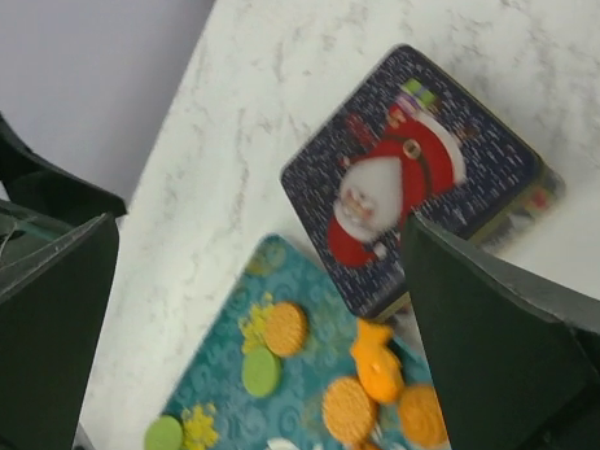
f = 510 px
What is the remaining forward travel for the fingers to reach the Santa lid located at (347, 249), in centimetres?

Looking down the gripper's axis, the fingertips are behind the Santa lid located at (347, 249) by 11.9 centimetres.

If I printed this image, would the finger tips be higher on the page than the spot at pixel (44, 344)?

Yes.

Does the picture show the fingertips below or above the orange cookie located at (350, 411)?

The fingertips appear above the orange cookie located at (350, 411) in the picture.

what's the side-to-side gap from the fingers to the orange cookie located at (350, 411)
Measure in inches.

The left/right displacement of the orange cookie located at (350, 411) relative to the tool tip is 2.7 inches to the right.

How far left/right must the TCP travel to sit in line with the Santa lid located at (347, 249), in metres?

Lining my fingers up with the Santa lid located at (347, 249) takes a sideways move of 0.068 metres to the right.

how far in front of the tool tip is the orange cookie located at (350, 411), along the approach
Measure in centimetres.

Along the gripper's pointing direction, the orange cookie located at (350, 411) lies ahead of the fingertips by 2.3 centimetres.

